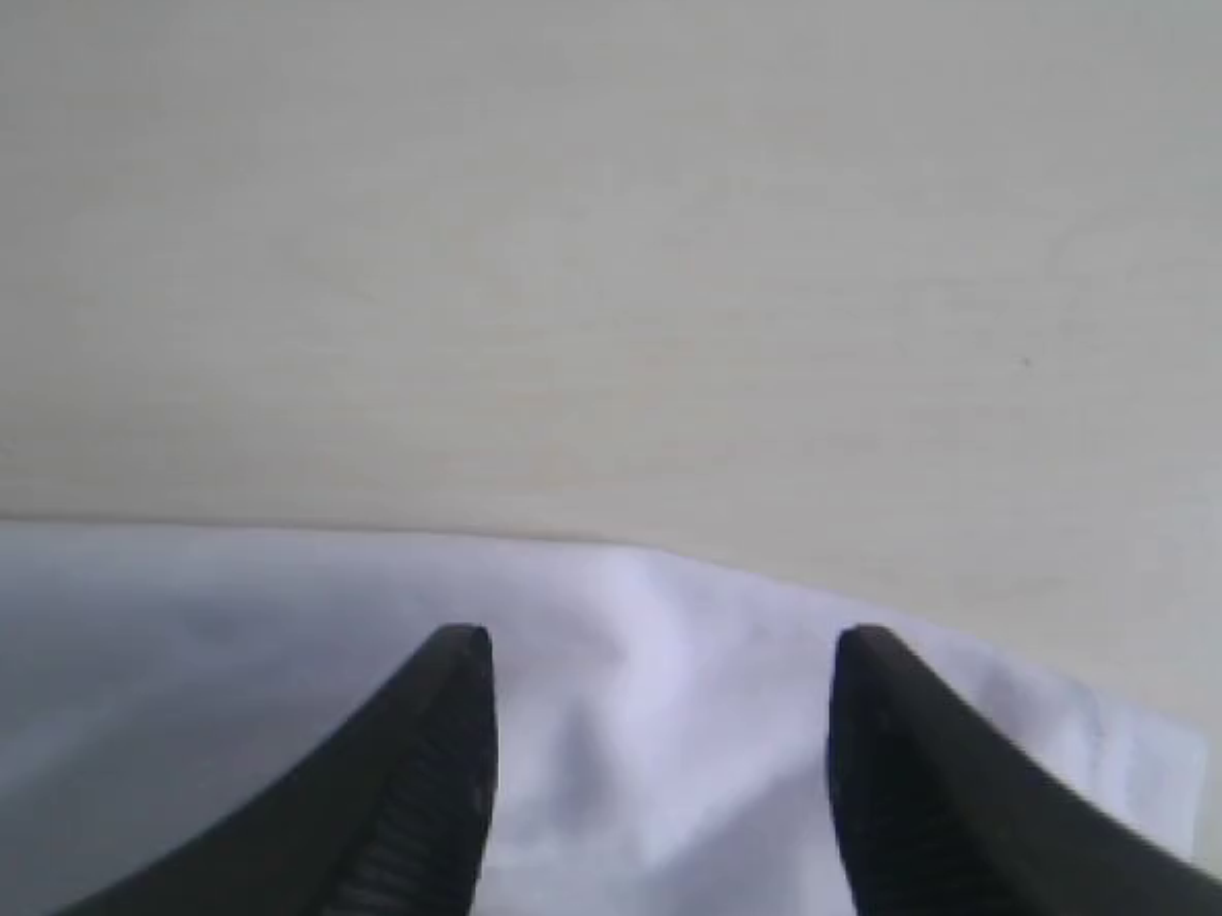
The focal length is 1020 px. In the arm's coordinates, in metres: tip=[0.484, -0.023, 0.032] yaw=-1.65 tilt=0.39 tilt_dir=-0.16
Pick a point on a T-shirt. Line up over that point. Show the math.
T-shirt: pixel (662, 770)
Going straight down, the gripper lands at: (637, 614)
Offset right in the image ≈ 0.005 m
Offset up in the image ≈ -0.026 m
Image right, in the arm's axes = (cos(yaw), sin(yaw)) = (cos(-1.65), sin(-1.65)) = (-0.079, -0.997)
Image up, in the arm's axes = (-sin(yaw), cos(yaw)) = (0.997, -0.079)
Move = offset right × image right + offset up × image up = 0.005 × (-0.079, -0.997) + (-0.026) × (0.997, -0.079) = (-0.026, -0.003) m
Goal = tip + move = (0.484, -0.023) + (-0.026, -0.003) = (0.458, -0.026) m
Distance to move = √((-0.026)² + (-0.003)²) = 0.026 m
Lined up already (within 0.02 m)? 0.026 ≥ 0.02, so no
